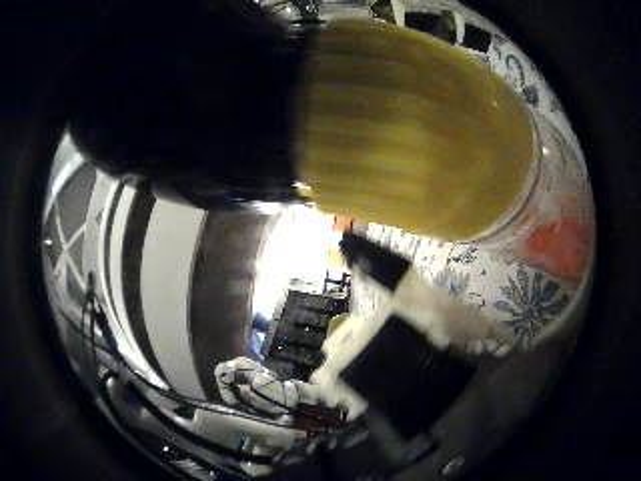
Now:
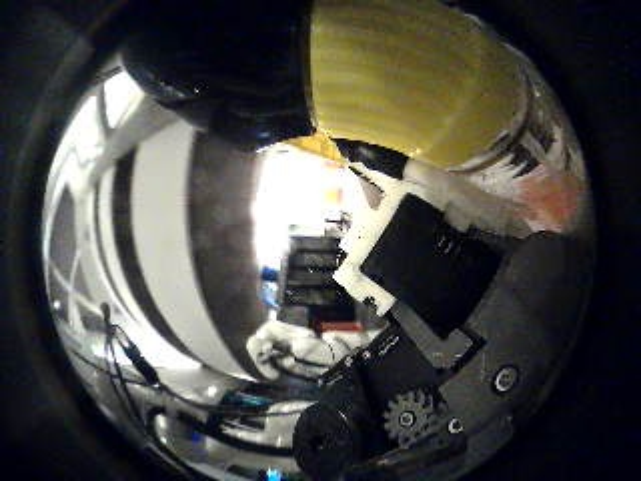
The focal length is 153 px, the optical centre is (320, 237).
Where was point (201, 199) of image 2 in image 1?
[214, 237]
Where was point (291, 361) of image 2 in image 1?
[246, 389]
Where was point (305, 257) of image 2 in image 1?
[302, 314]
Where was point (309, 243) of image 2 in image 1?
[307, 301]
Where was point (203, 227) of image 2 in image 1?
[209, 262]
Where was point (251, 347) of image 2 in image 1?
[218, 372]
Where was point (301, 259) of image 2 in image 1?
[297, 316]
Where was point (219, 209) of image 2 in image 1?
[228, 250]
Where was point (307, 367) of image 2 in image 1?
[261, 399]
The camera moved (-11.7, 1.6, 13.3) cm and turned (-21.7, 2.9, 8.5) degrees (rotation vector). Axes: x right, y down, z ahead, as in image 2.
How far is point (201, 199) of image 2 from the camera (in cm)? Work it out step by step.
Match in image 1: (214, 237)
Lens distortion: too large to triangulate
Estimated depth ≈ 151.1 cm
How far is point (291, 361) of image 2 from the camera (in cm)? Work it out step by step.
Match in image 1: (246, 389)
Lens distortion: too large to triangulate
Estimated depth ≈ 38.8 cm
